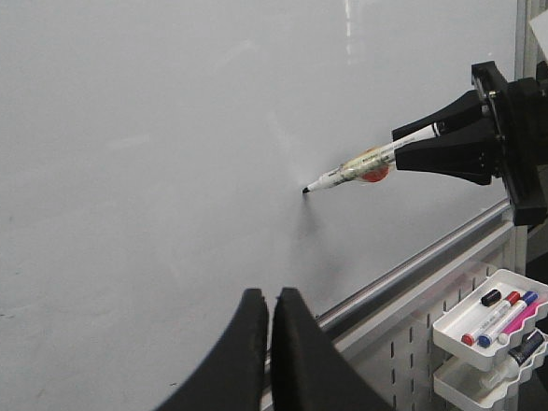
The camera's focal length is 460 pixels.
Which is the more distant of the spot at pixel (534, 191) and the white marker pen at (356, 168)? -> the white marker pen at (356, 168)
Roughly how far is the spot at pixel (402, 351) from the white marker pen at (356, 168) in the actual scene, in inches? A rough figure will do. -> 13 inches
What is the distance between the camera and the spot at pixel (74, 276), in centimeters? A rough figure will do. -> 31 centimeters
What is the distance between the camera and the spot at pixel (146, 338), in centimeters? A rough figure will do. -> 35 centimeters
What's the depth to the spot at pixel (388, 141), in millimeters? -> 494 millimeters
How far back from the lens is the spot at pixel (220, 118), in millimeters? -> 352 millimeters
